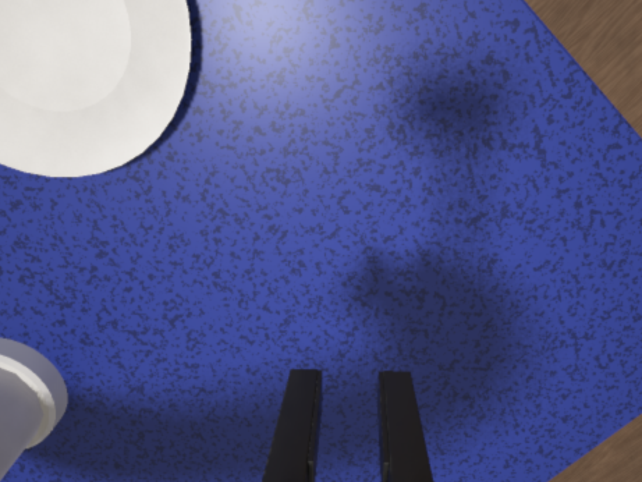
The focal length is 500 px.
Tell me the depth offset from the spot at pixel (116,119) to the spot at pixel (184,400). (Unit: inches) Around 3.3 inches deeper.
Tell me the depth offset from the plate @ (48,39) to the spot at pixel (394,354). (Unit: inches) Around 2.7 inches deeper.
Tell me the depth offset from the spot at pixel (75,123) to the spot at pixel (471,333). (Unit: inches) Around 1.9 inches deeper.
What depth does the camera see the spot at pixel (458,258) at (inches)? Looks like 13.1 inches.
